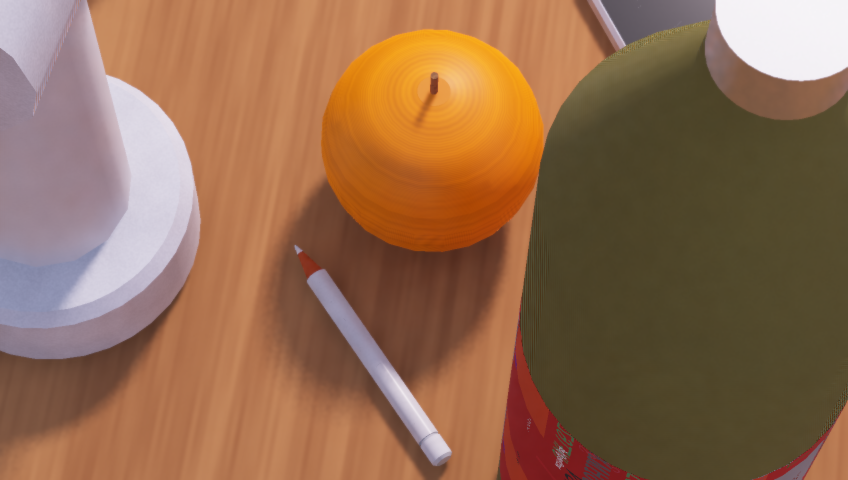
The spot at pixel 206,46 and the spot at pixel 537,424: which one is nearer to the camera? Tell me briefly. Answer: The spot at pixel 537,424, by the look of it.
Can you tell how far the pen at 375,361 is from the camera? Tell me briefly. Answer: About 0.69 m.
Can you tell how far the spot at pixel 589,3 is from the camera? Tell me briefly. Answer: Roughly 0.76 m from the viewpoint.
